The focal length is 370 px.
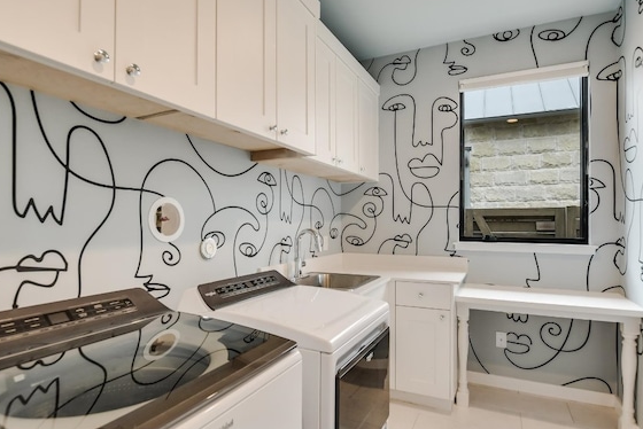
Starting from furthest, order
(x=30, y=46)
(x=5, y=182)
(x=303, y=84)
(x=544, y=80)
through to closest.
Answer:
(x=544, y=80) > (x=303, y=84) > (x=5, y=182) > (x=30, y=46)

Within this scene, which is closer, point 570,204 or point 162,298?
point 162,298

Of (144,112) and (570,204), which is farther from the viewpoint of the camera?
(570,204)

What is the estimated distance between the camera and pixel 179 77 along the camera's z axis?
110 cm

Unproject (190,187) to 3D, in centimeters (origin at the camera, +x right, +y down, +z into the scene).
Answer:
(-56, -12, 159)

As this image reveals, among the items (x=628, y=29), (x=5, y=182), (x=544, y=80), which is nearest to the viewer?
(x=5, y=182)

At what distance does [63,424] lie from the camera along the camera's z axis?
57 cm

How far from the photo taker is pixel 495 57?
112 inches

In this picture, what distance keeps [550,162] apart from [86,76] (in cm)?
290

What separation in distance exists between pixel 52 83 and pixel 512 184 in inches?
112

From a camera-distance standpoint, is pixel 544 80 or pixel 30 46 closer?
pixel 30 46

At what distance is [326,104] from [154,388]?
1.74 meters

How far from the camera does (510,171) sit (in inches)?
112

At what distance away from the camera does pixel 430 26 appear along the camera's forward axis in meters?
2.68

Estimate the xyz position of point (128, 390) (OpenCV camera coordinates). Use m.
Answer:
(-0.37, 0.34, 0.70)

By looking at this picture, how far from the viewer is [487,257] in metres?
2.84

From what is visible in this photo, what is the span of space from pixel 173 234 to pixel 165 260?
111 mm

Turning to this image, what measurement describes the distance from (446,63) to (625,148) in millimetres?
1339

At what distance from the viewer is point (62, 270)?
1.11 meters

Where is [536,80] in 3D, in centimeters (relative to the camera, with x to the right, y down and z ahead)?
(155, -96, 273)

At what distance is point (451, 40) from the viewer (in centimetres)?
292

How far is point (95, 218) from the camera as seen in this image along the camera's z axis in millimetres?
1209

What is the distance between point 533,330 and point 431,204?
1153 millimetres
